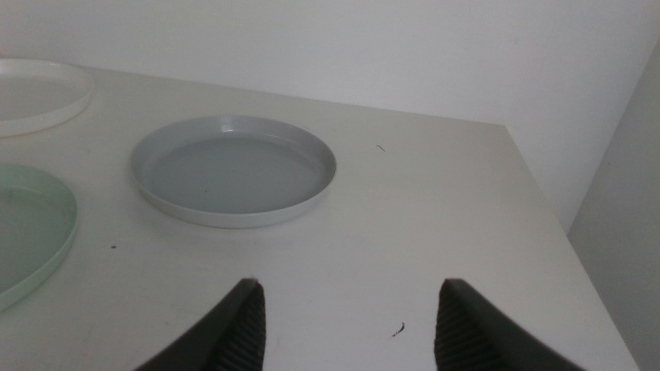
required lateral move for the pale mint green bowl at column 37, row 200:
Left
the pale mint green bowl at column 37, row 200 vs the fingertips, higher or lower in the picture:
Higher
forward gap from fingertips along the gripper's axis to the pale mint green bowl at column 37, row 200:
9.7 in
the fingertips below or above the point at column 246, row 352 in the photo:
Above
